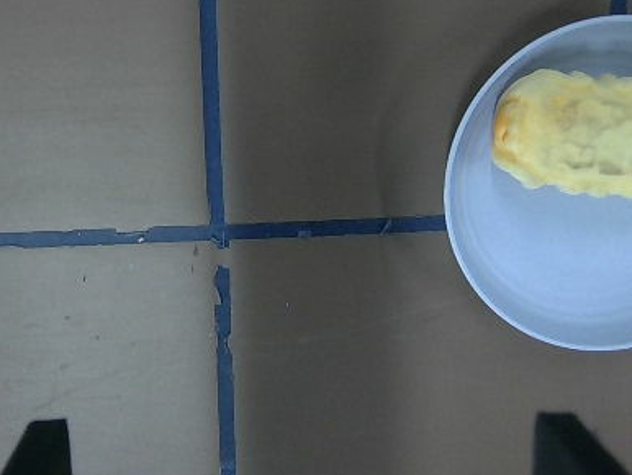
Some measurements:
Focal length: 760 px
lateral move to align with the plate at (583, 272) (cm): 20.2 right
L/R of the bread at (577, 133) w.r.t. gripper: right
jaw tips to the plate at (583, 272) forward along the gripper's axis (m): 0.313
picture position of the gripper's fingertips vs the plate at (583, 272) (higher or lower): lower
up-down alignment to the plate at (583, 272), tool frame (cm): 4.7 down
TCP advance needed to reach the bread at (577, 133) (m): 0.264
